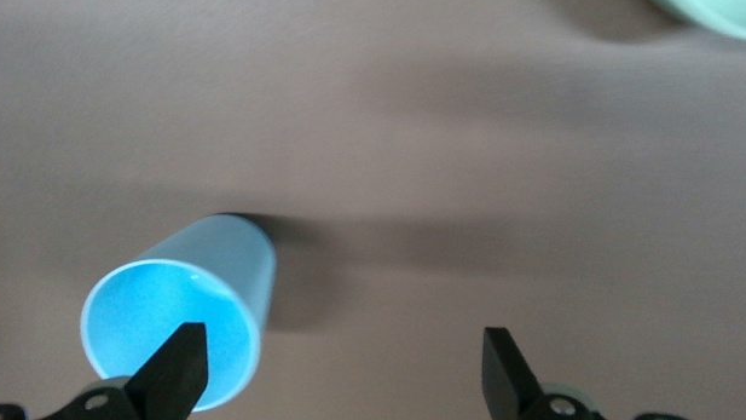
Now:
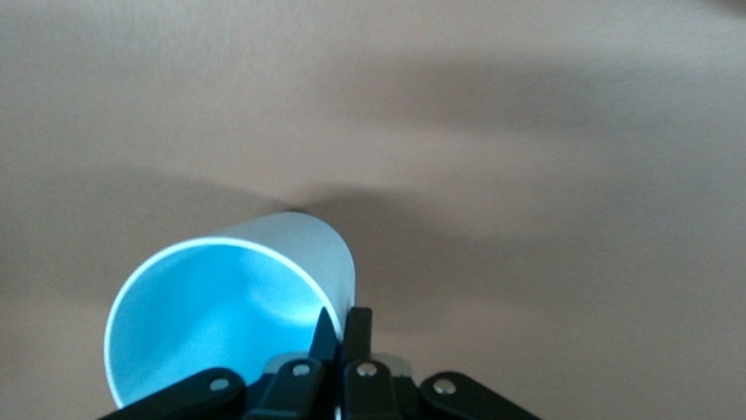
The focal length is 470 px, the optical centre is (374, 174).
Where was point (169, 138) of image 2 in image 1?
[123, 145]
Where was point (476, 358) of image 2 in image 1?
[391, 331]
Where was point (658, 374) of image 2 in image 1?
[548, 344]
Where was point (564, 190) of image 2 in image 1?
[455, 186]
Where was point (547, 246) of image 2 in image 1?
[444, 234]
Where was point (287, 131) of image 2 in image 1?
[220, 138]
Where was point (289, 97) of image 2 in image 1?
[220, 110]
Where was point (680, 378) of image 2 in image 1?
[567, 347]
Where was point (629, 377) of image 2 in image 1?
[524, 347]
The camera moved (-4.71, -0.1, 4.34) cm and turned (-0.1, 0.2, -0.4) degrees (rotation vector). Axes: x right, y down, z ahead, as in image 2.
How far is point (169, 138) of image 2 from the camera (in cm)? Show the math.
In image 1: (123, 145)
Lens distortion: small
Without the rotation = (123, 145) rotated by (0.1, -0.2, 0.4) degrees = (121, 142)
Shift in x = 121 − 169 = -48 px
Pixels from centre = 121 − 374 = -253 px
Depth = (focal length × move right − pixels from centre × move ahead) ÷ shift = (470 × (-4.71) − (-253) × 4.34) ÷ (-48) = (-2213.7 − (-1098.02)) ÷ (-48) = -1115.68 ÷ (-48) = 23.2 cm
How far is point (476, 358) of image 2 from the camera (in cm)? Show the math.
In image 1: (391, 331)
Lens distortion: small
Without the rotation = (391, 331) rotated by (0.1, -0.2, 0.4) degrees = (388, 330)
Shift in x = 388 − 476 = -88 px
Pixels from centre = 388 − 374 = 14 px
Depth = (focal length × move right − pixels from centre × move ahead) ÷ shift = (470 × (-4.71) − 14 × 4.34) ÷ (-88) = (-2213.7 − 60.76) ÷ (-88) = -2274.46 ÷ (-88) = 25.8 cm
